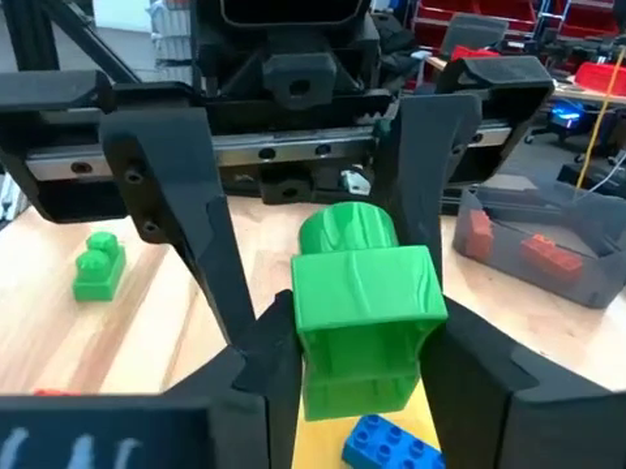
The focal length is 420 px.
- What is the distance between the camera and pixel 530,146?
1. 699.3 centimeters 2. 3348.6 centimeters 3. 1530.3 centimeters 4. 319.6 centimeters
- 4
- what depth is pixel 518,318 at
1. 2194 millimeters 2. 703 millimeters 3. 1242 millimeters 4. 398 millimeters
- 4
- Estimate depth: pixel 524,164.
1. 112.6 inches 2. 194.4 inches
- 1
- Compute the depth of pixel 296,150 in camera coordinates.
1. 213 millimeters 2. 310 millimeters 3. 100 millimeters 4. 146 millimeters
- 4
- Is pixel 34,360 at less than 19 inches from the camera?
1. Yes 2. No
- 1
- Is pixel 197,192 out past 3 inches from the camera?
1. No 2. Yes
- 2
